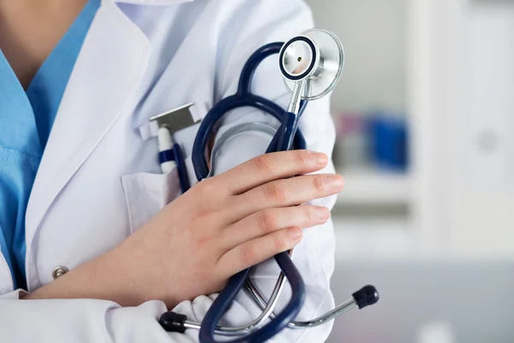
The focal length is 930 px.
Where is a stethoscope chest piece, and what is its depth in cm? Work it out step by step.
Pixel: (313, 63)
Edge pixels: (301, 98), (323, 30)
Apparent size = sqrt((323 - 301)**2 + (98 - 30)**2) = 71 px
True size ~ 4.5 cm
Distance from the camera = focal length * true size / apparent size = 930 * 4.5 / 71 = 58.9 cm
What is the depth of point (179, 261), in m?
0.62
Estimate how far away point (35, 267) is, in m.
0.67
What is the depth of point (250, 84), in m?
0.67
